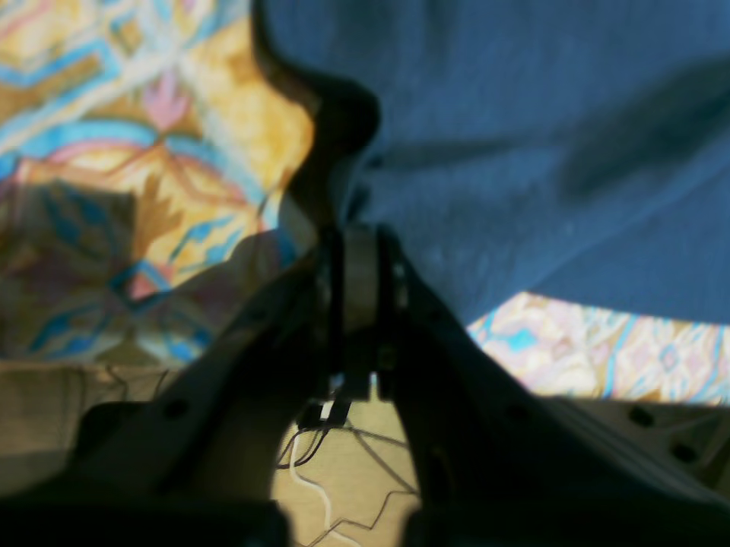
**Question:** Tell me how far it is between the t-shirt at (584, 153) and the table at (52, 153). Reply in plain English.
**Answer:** The vector from the t-shirt at (584, 153) to the table at (52, 153) has a length of 0.162 m.

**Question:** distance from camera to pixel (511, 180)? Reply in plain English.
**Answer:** The distance from the camera to pixel (511, 180) is 0.139 m.

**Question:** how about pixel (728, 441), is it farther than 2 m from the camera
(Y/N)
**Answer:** N

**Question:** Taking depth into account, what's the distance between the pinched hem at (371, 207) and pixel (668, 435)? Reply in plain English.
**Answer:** As the crow flies, the pinched hem at (371, 207) to pixel (668, 435) is 1.784 m.

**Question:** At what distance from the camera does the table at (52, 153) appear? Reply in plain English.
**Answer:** The picture puts the table at (52, 153) at a depth of 0.100 m.

